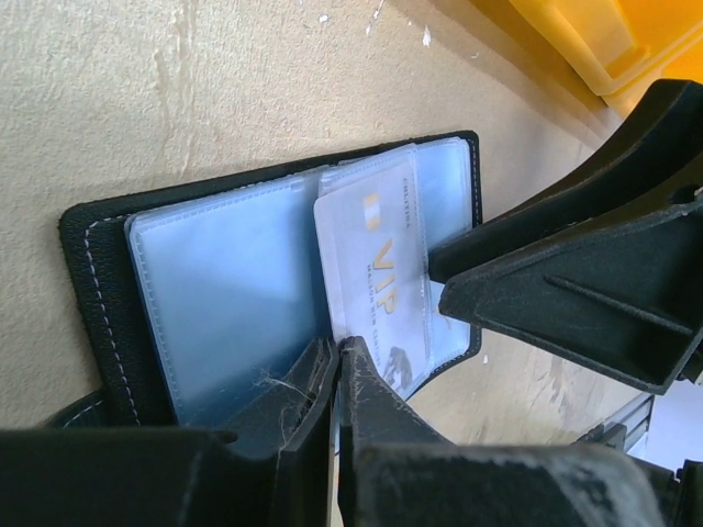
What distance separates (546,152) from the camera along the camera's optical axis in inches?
10.77

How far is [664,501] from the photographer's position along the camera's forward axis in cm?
39.6

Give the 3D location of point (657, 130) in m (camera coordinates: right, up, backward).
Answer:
(0.113, 0.049, -0.169)

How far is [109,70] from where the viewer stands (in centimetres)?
10.1

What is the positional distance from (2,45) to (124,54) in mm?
22

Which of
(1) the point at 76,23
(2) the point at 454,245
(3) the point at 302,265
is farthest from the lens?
(2) the point at 454,245

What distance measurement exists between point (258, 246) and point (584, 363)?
0.118 m

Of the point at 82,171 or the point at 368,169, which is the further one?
the point at 368,169

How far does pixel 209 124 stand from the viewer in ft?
0.390

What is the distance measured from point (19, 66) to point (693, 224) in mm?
182

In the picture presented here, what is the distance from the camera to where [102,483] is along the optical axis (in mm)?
31

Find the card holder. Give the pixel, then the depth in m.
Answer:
(211, 286), 0.117 m

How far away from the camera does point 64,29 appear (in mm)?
94

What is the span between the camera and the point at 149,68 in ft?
0.349

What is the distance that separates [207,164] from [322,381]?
0.201 feet

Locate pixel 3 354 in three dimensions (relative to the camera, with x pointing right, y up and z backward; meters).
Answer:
(-0.069, -0.018, -0.094)

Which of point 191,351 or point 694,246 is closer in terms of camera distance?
point 191,351

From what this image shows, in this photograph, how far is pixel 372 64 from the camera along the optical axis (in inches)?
6.21
